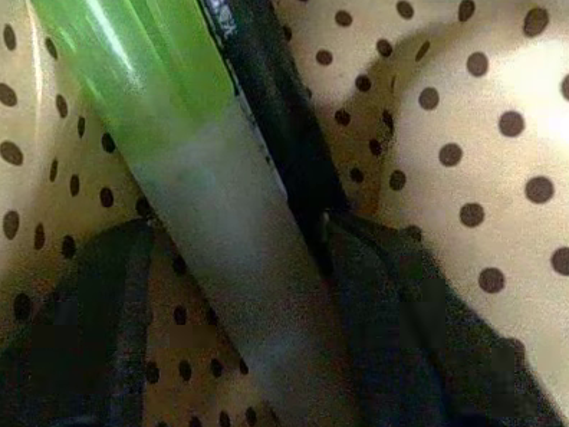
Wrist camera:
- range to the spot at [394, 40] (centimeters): 11
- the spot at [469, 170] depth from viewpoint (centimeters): 10
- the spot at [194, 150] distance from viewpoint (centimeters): 9
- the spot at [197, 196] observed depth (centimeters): 9
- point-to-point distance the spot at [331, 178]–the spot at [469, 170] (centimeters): 2
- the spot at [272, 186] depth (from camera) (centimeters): 10
